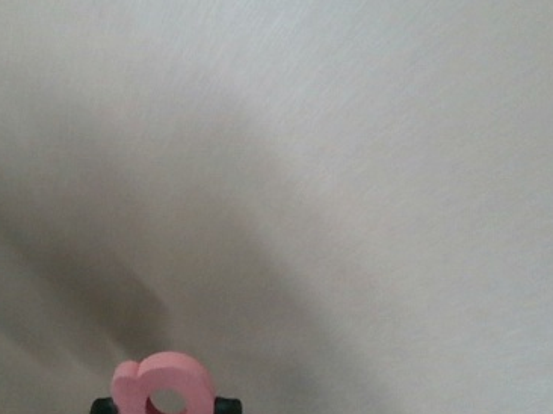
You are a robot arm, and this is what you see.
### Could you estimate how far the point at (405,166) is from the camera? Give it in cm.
18.1 cm from the camera.

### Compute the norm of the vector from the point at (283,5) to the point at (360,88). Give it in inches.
1.3 in

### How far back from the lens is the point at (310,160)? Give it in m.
Its depth is about 0.176 m.

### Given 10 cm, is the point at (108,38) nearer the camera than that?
no

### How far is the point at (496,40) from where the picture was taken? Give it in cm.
It's 17.7 cm away.

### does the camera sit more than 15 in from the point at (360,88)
no

